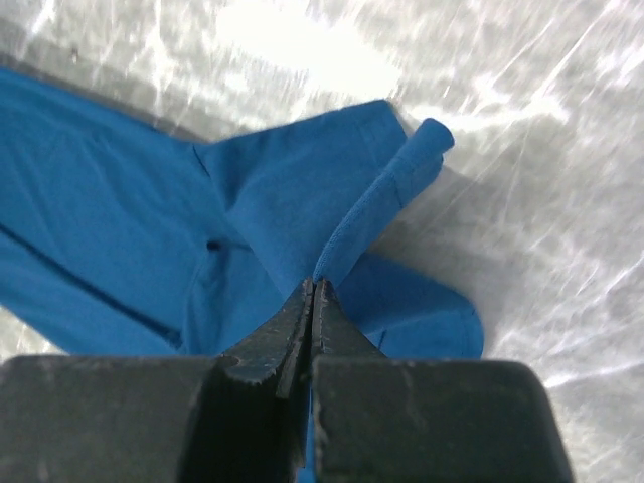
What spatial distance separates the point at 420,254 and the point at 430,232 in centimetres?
1.6

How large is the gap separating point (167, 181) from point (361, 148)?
0.169 metres

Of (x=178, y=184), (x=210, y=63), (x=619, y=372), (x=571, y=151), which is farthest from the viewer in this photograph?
(x=178, y=184)

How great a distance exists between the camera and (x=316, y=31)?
10.04 inches

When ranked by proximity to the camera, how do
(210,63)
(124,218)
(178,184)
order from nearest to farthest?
(210,63) < (178,184) < (124,218)

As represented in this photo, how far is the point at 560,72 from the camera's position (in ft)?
0.706

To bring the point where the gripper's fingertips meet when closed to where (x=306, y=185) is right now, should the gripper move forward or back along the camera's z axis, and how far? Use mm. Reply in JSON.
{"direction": "forward", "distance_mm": 110}

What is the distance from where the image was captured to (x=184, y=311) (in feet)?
1.146

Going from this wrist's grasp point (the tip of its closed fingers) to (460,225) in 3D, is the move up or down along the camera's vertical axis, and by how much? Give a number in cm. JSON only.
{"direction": "up", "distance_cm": 2.7}

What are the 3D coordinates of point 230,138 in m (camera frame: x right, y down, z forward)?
(-0.072, -0.074, 0.289)

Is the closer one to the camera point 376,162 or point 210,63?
point 376,162

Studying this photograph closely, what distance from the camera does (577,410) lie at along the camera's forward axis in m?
0.258

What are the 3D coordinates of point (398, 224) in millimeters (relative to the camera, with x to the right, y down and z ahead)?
(47, -10, 269)

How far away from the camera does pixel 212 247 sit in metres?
0.327

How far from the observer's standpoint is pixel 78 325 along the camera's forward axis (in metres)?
0.410

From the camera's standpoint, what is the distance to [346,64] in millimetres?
254

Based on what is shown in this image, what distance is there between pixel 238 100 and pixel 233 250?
0.116m

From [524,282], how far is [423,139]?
11.1 centimetres

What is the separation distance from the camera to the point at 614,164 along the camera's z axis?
218 mm

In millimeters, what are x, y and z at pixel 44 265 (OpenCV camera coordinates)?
(-292, 26, 400)

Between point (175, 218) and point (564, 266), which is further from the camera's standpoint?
point (175, 218)

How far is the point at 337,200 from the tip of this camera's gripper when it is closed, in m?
0.109

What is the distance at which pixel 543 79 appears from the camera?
219 millimetres

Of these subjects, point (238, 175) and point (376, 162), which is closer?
point (376, 162)

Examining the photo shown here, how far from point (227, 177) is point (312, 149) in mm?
67

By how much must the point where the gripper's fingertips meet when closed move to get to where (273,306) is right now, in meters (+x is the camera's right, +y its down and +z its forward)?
(-0.041, 0.036, 0.172)
